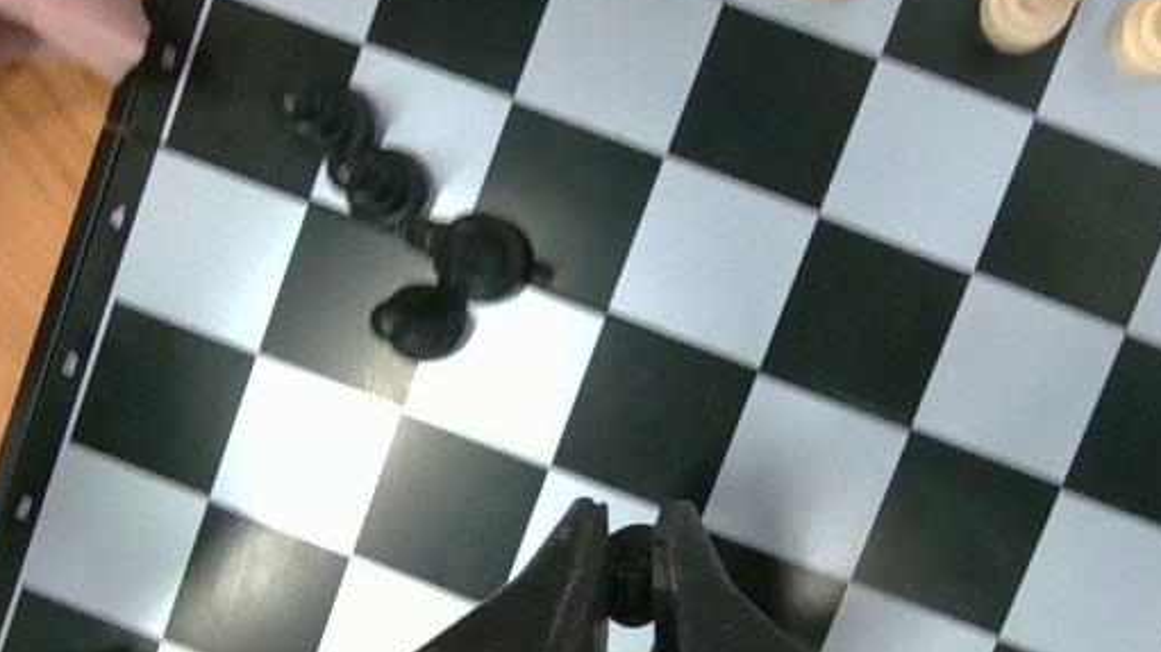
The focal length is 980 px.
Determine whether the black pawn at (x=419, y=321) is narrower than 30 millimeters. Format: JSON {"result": true}
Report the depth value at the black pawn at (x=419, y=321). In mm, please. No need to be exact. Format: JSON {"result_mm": 179}
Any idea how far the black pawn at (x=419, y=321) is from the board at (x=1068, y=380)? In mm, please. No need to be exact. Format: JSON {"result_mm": 124}
